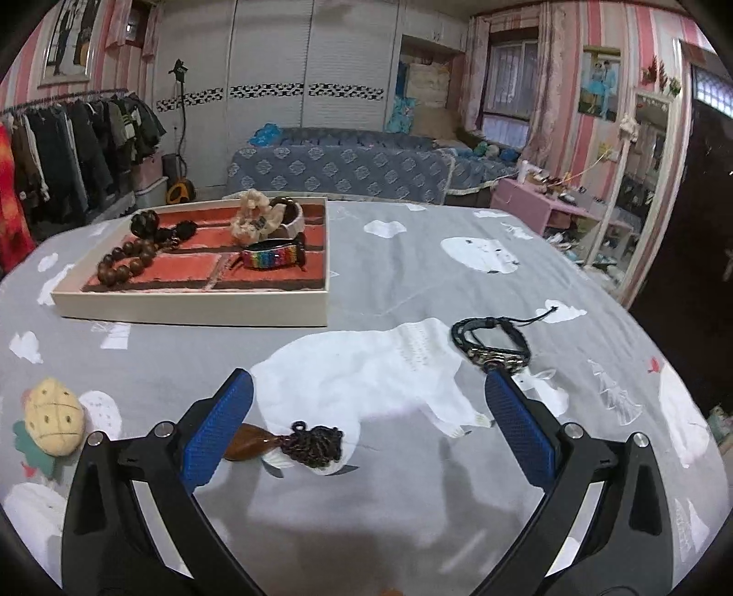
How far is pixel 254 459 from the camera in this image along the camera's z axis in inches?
5.16

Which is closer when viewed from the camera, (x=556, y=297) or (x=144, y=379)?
(x=144, y=379)

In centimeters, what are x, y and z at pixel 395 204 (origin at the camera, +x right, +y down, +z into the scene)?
(5.3, -15.8, 49.4)

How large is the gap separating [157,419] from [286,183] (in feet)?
4.824

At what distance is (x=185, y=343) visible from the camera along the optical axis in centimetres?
19.5

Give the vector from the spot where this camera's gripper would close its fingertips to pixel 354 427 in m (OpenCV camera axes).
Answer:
(-0.008, 0.045, 0.027)

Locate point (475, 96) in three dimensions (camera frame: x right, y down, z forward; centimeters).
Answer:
(131.3, -233.1, 261.1)

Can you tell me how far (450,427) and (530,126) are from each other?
8.808 feet

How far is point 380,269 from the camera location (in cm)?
30.3

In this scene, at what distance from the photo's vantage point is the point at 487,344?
0.710ft

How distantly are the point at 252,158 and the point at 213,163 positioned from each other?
2.212 metres

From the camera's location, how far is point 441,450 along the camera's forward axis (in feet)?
0.474

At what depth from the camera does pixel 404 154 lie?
1.481 metres

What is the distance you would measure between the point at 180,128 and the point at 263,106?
42.59 inches

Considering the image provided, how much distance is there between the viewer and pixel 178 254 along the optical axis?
0.301m

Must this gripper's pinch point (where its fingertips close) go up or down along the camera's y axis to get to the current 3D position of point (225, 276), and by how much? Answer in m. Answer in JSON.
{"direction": "up", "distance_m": 0.053}

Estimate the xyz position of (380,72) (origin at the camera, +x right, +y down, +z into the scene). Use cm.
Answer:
(17.5, -265.6, 267.7)

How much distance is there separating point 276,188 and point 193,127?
2407 mm

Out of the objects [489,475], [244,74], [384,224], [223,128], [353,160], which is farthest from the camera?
[223,128]

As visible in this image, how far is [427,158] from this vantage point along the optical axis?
4.994 ft

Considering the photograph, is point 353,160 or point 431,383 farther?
point 353,160

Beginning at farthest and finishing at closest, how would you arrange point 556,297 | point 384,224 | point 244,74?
point 244,74 → point 384,224 → point 556,297

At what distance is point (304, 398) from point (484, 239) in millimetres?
346

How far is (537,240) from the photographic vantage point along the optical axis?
1.367 feet

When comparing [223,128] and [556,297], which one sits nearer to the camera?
[556,297]

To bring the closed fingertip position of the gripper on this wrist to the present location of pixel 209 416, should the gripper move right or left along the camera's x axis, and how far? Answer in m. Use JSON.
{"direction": "left", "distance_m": 0.048}

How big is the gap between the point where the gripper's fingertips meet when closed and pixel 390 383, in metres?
0.063
